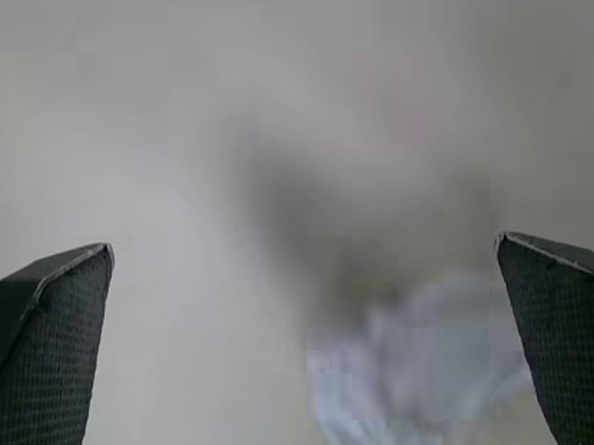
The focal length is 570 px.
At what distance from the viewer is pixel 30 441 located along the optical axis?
0.063 metres

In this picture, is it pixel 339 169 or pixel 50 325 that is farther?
pixel 339 169

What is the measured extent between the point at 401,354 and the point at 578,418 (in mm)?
67

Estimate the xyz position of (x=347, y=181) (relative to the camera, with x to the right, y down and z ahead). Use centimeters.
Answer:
(1.4, -1.2, 15.8)

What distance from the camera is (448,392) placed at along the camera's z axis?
0.460ft

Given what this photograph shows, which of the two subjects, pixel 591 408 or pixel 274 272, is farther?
pixel 274 272

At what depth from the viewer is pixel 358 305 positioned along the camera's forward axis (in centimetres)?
15.0

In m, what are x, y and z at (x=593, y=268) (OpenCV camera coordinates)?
(0.039, 0.006, 0.077)

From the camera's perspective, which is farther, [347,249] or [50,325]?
[347,249]

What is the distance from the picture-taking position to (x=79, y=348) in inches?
3.18

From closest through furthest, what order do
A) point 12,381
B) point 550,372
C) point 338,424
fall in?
point 12,381, point 550,372, point 338,424

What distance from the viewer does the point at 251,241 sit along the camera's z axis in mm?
158

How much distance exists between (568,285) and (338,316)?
7.6 cm

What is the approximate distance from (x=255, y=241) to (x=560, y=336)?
90mm

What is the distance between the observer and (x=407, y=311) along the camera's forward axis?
14.7 cm

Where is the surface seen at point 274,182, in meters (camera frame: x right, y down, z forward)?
(-0.007, -0.011, 0.161)

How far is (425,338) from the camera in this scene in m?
0.144

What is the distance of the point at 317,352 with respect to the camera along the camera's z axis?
0.487ft

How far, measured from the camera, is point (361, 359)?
0.146 meters

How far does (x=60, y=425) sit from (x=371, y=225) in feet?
0.327

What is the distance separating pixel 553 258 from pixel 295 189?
8.4 centimetres

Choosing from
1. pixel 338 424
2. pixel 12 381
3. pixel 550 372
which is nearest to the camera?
pixel 12 381
